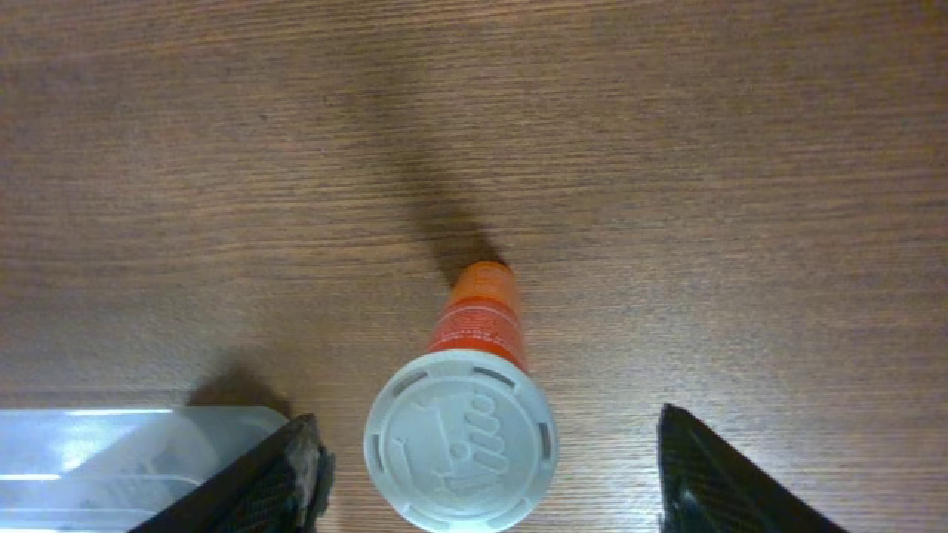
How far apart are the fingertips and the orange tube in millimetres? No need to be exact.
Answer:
27 millimetres
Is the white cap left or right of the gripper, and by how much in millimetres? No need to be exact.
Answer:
Left 1 millimetre
